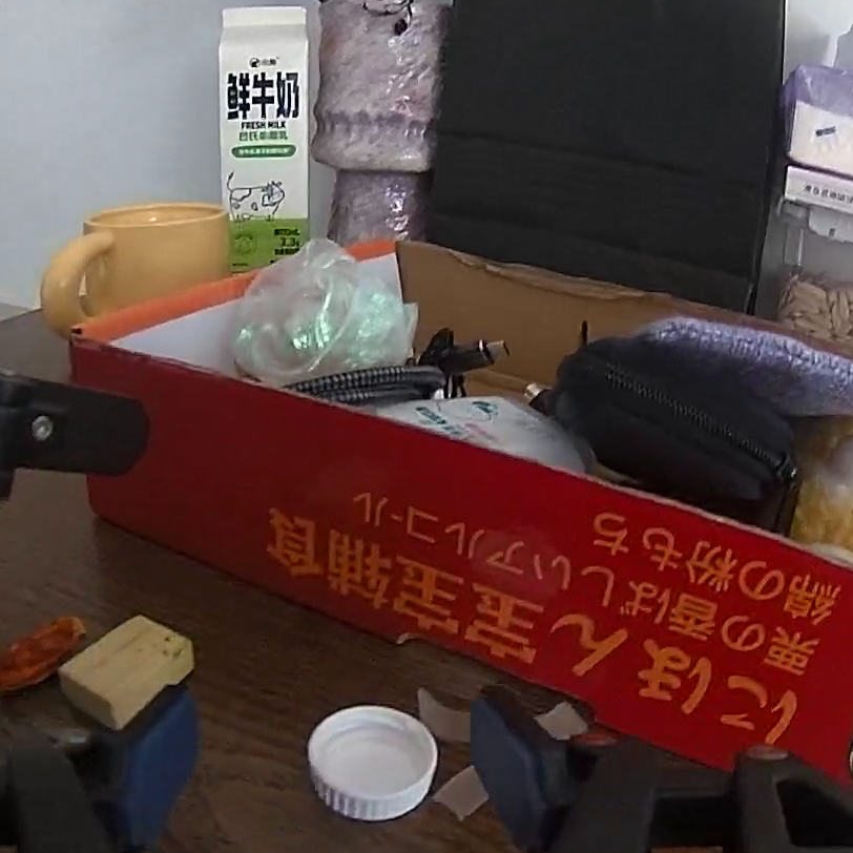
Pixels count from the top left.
Operator: will need to grip the white bottle cap at x=368, y=757, how wide is it
Robot: Somewhere near 1.2 in.
Operator: How far does the camera sit from the orange wrapper at x=29, y=662?
Robot: It's about 7.9 in away.
Operator: Depth estimate for the cardboard box at x=706, y=639, please.
Robot: It's 6.5 in away.
Operator: In this picture, how far from the camera is the white bottle cap at x=368, y=757?
Robot: I'd estimate 6.9 in.
